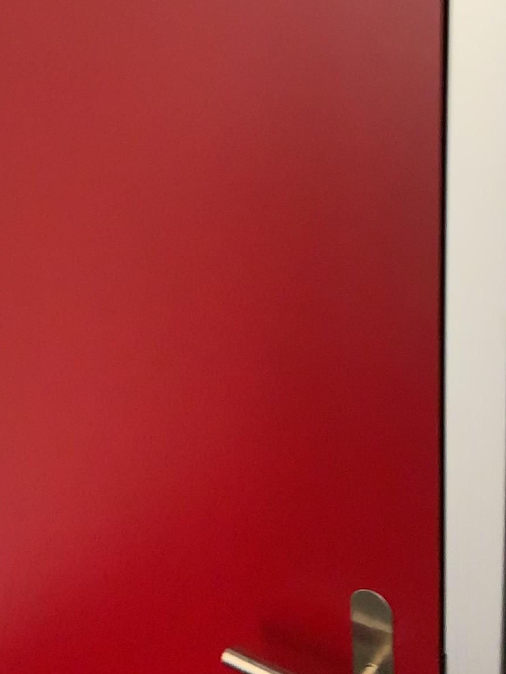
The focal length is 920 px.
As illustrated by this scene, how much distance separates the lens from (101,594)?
1039 mm

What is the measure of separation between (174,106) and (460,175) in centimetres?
26

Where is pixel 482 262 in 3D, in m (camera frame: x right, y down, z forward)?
(0.16, -0.05, 0.64)

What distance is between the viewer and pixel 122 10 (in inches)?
29.7

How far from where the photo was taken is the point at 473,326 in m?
0.66

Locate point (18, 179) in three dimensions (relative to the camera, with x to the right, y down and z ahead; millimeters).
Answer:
(-225, -152, 893)

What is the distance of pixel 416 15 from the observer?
608 mm

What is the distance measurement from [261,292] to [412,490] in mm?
201

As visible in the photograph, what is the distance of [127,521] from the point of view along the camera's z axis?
966 mm

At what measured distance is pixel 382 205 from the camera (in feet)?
2.21

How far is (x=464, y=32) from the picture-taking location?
1.93 ft

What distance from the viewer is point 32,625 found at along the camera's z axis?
3.73 ft

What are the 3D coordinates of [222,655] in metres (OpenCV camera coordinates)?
(-0.03, 0.30, 0.91)

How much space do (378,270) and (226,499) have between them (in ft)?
0.95

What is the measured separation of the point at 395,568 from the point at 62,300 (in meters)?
0.40

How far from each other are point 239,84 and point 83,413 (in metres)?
0.40

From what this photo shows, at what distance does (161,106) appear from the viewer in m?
0.76
